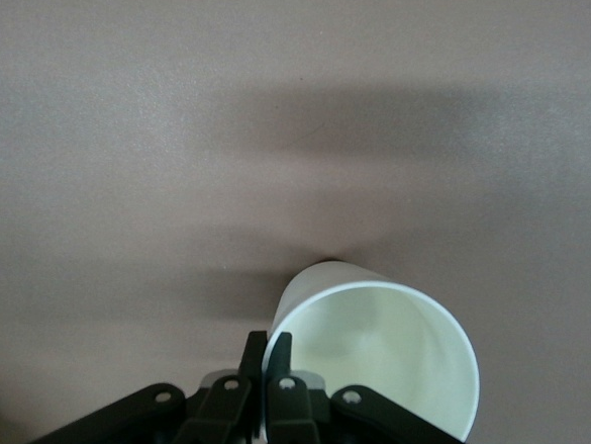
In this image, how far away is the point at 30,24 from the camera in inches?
7.02

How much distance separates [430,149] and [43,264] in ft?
0.690

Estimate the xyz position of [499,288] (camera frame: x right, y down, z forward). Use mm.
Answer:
(112, 37, 215)

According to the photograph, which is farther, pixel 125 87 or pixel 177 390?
pixel 125 87

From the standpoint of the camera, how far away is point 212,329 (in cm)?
21.7

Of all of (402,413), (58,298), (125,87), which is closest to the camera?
(402,413)

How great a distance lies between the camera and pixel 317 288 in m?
0.137

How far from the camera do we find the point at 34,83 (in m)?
0.184

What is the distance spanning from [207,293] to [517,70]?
193mm

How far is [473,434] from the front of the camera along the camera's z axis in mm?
237

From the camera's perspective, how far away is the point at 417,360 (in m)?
0.180

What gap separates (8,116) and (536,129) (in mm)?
261

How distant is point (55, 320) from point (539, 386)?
28.1 cm

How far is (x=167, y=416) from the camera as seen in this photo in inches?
4.13

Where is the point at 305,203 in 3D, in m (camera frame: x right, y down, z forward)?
(0.005, -0.009, 0.201)

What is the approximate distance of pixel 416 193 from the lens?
201 millimetres

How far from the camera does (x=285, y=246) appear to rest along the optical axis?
0.206 meters

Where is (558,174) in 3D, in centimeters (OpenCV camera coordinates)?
(13.5, -2.4, 20.0)

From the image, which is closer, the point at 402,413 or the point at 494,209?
the point at 402,413

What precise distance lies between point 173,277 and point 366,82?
0.461 feet

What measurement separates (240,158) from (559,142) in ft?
0.527

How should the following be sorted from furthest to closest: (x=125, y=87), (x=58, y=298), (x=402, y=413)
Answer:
(x=58, y=298), (x=125, y=87), (x=402, y=413)
